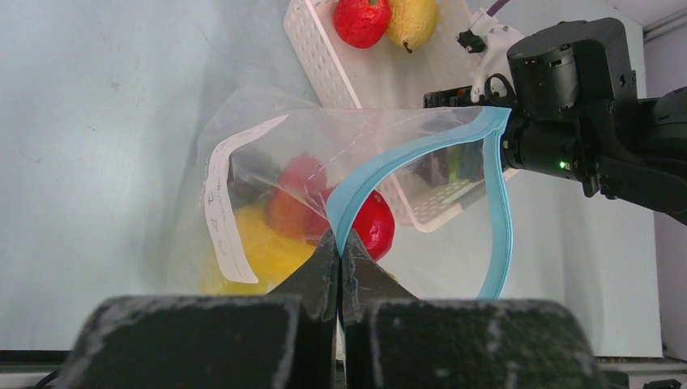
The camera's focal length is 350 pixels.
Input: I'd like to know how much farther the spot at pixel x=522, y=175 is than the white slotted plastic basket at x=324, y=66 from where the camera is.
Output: 7.3in
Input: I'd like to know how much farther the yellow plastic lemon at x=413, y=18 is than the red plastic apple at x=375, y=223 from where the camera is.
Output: 5.2in
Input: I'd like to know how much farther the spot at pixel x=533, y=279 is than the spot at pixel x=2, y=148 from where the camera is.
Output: 9.6in
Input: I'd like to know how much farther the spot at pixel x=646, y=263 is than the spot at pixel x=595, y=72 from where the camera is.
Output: 17.3in
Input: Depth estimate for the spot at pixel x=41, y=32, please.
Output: 12.1in
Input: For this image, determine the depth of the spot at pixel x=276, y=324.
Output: 1.3in
